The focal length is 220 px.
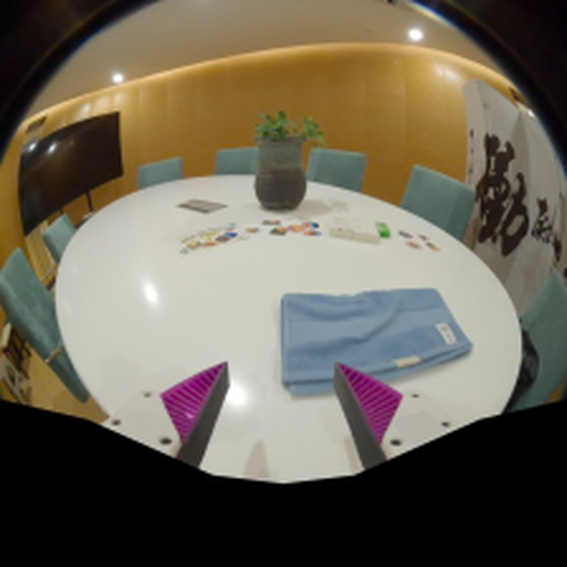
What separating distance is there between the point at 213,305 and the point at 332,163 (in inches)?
61.62

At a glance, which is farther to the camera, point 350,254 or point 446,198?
point 446,198

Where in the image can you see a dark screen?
[69, 163]

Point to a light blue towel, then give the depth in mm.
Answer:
(370, 332), 312 mm

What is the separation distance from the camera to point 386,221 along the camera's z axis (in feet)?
2.51

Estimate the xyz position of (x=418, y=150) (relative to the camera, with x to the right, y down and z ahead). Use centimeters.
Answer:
(155.4, -152.0, 183.4)

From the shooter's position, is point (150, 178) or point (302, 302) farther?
point (150, 178)

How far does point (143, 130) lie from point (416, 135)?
3.93m

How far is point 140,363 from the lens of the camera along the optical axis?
28.2cm

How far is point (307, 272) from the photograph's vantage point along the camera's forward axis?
483 mm

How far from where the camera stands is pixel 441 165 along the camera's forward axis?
173.7cm

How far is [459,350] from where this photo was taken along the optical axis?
0.27 m

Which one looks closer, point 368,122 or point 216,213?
point 216,213

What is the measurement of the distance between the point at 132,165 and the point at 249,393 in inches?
155.76

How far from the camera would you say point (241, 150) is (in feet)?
5.63

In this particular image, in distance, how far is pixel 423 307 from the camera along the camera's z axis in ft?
1.18

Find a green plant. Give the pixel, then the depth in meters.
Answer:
[277, 127], 0.609 meters

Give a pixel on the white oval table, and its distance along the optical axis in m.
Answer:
(153, 317), 0.366 m

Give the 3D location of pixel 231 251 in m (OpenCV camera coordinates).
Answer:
(-0.135, -0.080, 0.560)

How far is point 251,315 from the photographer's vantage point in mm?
378

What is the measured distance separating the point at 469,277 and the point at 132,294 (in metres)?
0.89
